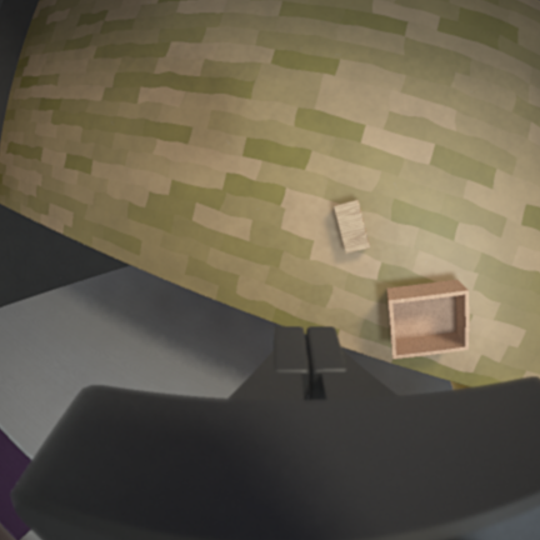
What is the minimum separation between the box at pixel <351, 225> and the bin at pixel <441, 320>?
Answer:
6.2 cm
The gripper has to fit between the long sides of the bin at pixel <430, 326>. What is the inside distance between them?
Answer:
6.9 cm
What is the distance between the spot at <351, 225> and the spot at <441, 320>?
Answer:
18.0 cm
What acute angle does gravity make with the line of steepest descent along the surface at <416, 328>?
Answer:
90 deg
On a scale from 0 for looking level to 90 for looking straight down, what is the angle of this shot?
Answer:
69 deg
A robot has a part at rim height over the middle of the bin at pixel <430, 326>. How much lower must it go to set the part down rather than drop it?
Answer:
5.0 cm
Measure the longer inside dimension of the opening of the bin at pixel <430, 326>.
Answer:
9.0 cm
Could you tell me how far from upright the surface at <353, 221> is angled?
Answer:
90 deg
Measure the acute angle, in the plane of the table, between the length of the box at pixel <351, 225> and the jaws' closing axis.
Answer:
73 deg
